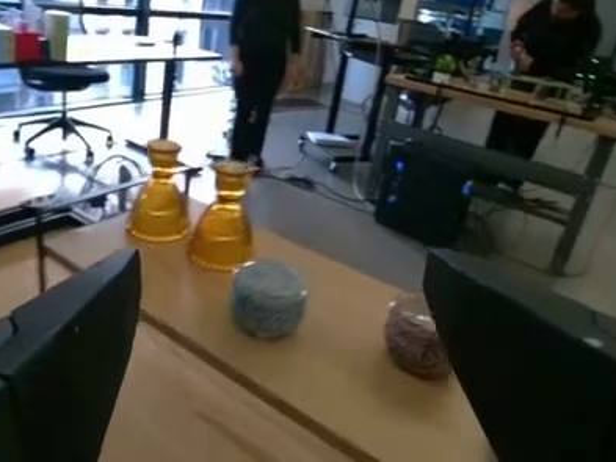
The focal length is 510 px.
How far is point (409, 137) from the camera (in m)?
3.116
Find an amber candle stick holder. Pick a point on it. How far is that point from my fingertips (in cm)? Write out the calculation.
Where the fingertips would meet: pixel (294, 268), depth ≈ 10.9 cm
Amber candle stick holder: pixel (220, 251), depth ≈ 47.9 cm
Ahead = object depth - fingertip depth = 47.9 - 10.9 = 37.0 cm
Right of the fingertips ≈ -3.4 cm
Down from the fingertips ≈ 4.6 cm
Total distance = sqrt(ahead^2 + right^2 + down^2) = sqrt(37.0^2 + (-3.4)^2 + 4.6^2) = 37.4 cm
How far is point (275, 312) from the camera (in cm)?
37.5
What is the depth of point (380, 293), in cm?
47.5
